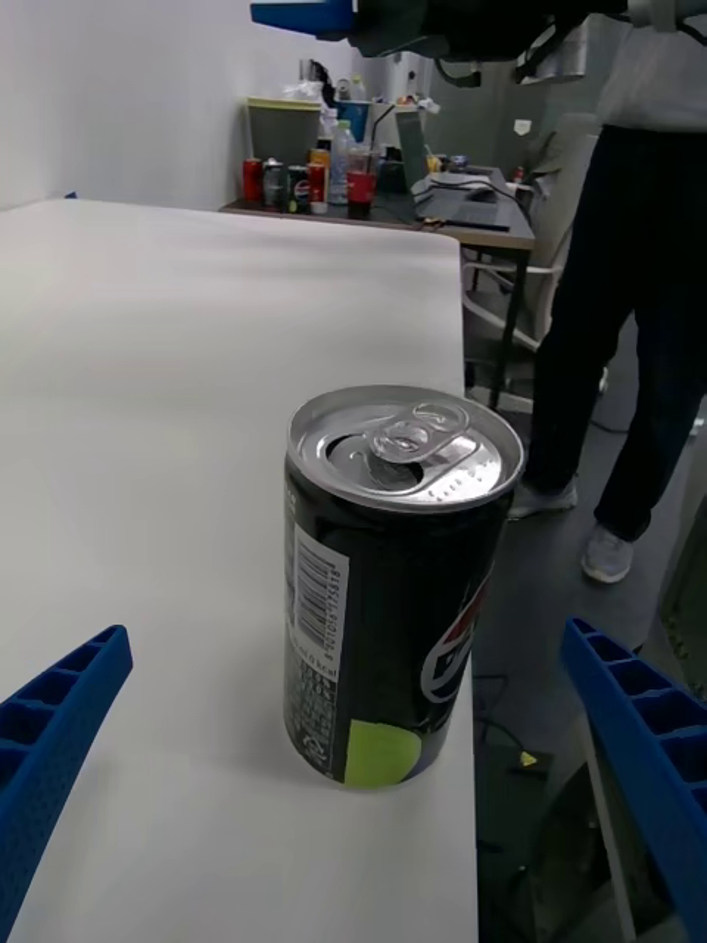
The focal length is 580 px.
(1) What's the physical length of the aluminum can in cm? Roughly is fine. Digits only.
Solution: 11
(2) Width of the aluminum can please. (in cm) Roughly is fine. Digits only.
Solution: 5
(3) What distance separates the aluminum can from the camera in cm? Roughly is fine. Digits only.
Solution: 12
